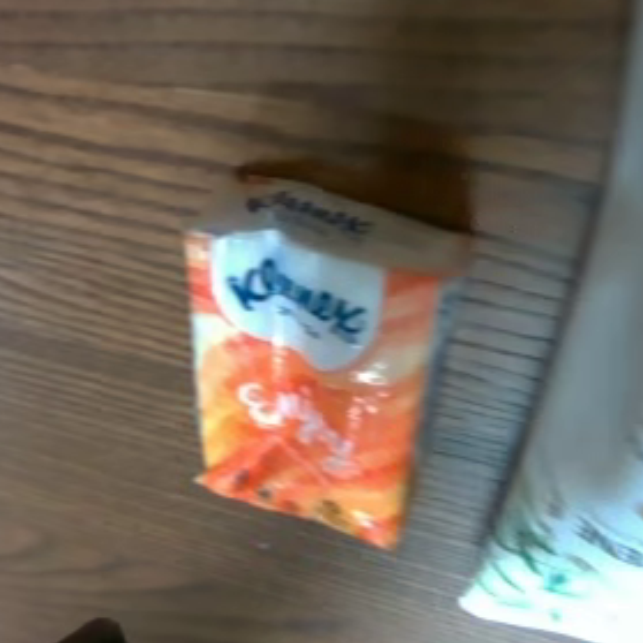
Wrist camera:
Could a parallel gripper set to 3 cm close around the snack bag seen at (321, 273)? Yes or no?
no

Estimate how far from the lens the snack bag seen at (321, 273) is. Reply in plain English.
The scene depth at the snack bag seen at (321, 273) is 13.8 cm.

